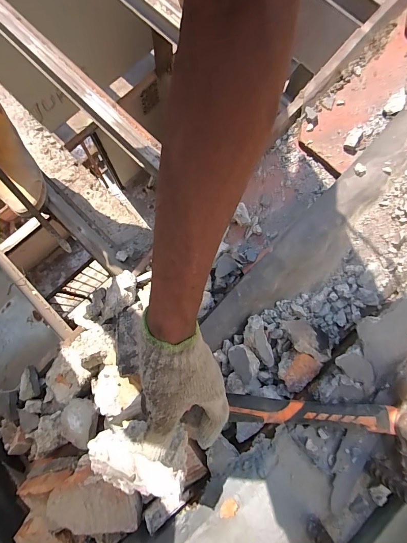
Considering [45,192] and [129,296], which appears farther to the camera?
[45,192]

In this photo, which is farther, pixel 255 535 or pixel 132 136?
pixel 132 136

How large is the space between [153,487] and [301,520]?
0.204 metres

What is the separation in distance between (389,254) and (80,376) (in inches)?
22.64

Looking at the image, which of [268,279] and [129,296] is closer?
[268,279]

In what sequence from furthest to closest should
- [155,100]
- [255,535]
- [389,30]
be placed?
[155,100] > [389,30] > [255,535]

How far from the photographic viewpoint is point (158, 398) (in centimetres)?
26.8

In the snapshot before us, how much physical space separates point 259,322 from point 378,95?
15.77 inches

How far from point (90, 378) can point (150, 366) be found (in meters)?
0.383

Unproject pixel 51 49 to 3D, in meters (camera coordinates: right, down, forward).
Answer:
(-0.346, -0.506, 0.691)

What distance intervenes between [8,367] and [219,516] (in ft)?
1.808

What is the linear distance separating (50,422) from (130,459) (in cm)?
35.0

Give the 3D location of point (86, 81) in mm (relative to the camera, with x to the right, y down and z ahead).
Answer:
(-262, -423, 679)

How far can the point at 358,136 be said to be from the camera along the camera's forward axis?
0.497m

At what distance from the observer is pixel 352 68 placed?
0.507 metres

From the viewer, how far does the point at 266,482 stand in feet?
1.363

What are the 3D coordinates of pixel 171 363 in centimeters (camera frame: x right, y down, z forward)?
(-2.7, 7.7, 26.1)

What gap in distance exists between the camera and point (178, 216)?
229mm

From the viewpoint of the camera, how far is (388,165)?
463mm

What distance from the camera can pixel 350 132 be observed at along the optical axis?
0.502 meters

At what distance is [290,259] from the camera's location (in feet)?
1.596

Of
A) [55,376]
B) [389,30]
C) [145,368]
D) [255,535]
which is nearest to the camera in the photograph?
[145,368]

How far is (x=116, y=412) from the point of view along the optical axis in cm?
54.8
